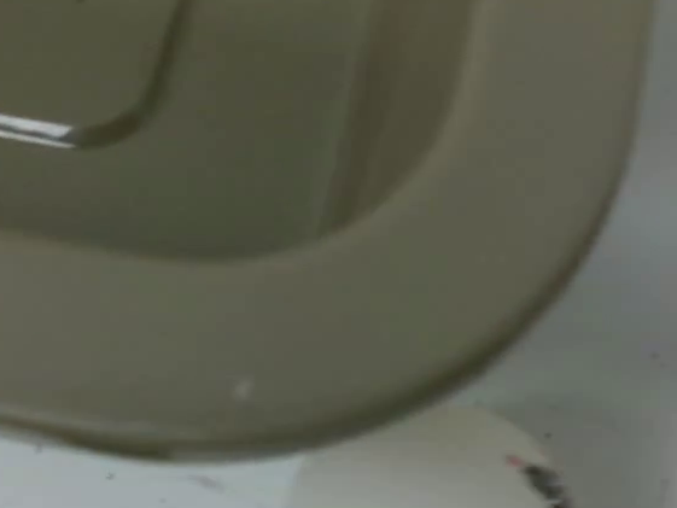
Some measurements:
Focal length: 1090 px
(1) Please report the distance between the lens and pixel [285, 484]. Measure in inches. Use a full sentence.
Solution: Judging by eye, pixel [285, 484] is 6.6 inches from the camera.
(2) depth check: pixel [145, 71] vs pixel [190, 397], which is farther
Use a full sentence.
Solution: Measured from the camera, the farther of pixel [145, 71] and pixel [190, 397] is pixel [145, 71].
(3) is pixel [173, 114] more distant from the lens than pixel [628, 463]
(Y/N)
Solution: Y
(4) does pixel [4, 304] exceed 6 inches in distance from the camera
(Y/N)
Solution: N
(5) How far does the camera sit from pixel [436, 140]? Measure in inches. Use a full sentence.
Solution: Along the camera's viewing axis, pixel [436, 140] is 3.4 inches out.
